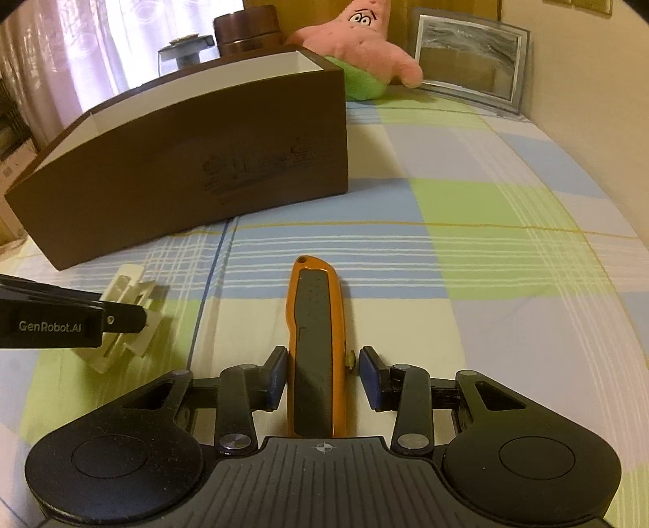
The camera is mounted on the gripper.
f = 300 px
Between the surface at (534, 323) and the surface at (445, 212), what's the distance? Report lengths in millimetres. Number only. 124
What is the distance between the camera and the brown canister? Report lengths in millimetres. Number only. 344
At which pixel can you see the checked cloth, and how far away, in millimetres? (486, 243), 222 millimeters
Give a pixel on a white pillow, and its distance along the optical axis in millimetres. Not in frame
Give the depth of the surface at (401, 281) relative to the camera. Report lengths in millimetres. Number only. 206
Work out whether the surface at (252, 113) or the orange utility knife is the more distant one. surface at (252, 113)
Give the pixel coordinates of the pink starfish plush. (360, 44)
